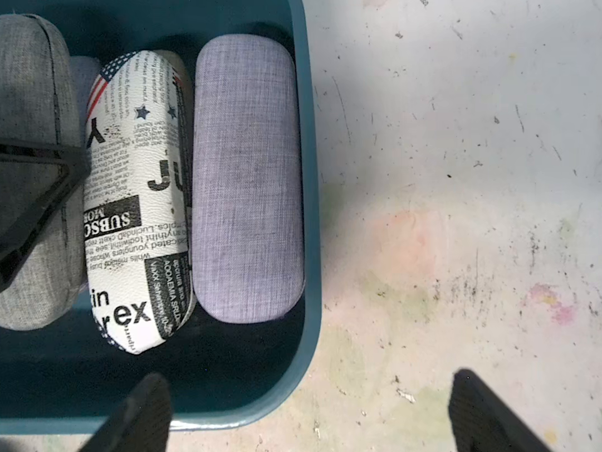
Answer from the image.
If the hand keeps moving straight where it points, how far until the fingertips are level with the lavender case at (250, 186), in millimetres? Still 116 millimetres.
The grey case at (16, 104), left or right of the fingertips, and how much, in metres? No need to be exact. About 0.16 metres left, I think.
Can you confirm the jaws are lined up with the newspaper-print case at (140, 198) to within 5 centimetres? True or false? false
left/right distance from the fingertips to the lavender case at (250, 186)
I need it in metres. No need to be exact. Roughly 0.03 metres left.
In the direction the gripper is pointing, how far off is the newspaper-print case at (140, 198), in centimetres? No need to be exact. 12 centimetres from the fingertips.
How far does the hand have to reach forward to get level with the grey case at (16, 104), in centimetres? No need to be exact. Estimated 14 centimetres.
